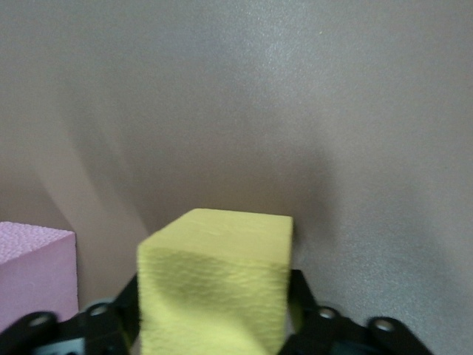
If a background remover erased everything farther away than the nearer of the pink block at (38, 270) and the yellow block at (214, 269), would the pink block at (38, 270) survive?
No.
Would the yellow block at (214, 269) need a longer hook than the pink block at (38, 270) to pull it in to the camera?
No.
